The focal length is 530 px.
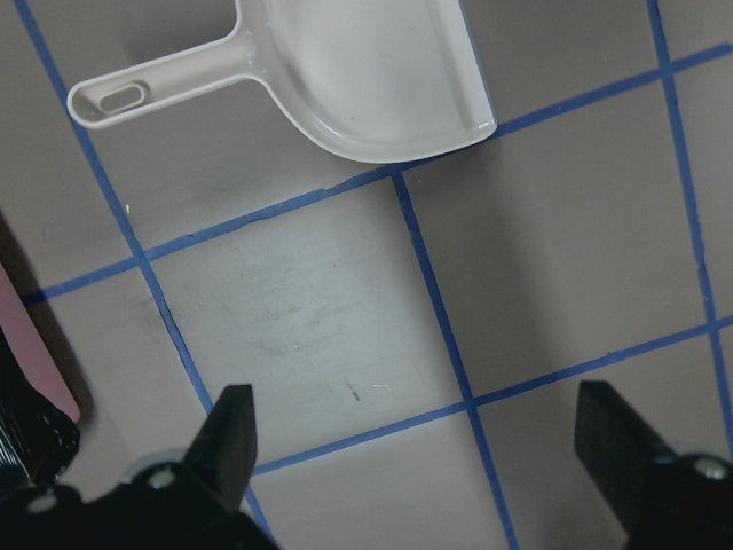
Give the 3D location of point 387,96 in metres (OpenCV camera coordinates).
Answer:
(0.013, -0.146, 0.437)

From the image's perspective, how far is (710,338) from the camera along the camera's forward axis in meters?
0.495

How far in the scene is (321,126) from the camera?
1.437ft

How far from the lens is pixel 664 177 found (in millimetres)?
473

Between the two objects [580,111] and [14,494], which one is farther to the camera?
[580,111]

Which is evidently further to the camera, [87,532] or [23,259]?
[23,259]

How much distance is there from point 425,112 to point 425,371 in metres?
0.232

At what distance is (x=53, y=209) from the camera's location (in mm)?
466

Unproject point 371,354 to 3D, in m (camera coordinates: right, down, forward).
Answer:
(0.000, 0.075, 0.492)

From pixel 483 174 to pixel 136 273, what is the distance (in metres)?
0.324

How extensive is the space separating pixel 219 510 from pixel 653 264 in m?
0.488

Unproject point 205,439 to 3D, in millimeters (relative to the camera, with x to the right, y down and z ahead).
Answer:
(-36, 36, 114)

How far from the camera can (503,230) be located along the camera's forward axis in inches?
18.81

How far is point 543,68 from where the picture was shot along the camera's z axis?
0.459 metres

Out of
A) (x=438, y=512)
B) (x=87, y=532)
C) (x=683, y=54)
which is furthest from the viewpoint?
(x=438, y=512)

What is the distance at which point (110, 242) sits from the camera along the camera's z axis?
1.552 ft

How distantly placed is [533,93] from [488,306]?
0.630ft

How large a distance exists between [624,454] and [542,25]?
1.420 ft

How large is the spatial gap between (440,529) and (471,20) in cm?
47.4

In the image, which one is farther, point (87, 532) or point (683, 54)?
point (683, 54)

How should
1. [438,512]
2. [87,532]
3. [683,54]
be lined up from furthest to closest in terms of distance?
[438,512]
[683,54]
[87,532]

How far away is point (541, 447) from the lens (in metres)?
0.509

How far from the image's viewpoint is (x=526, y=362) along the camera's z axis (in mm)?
496
